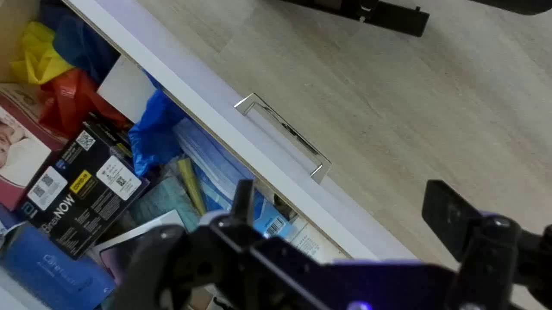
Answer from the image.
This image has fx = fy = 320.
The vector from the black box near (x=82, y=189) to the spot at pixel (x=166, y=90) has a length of 18.7 cm.
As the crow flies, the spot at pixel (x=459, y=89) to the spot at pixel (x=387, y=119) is 24.5 cm.
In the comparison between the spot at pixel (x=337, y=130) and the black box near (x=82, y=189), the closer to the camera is the black box near (x=82, y=189).
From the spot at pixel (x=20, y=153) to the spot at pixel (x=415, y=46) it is 106.2 cm.
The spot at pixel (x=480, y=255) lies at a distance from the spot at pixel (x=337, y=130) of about 105.3 cm.
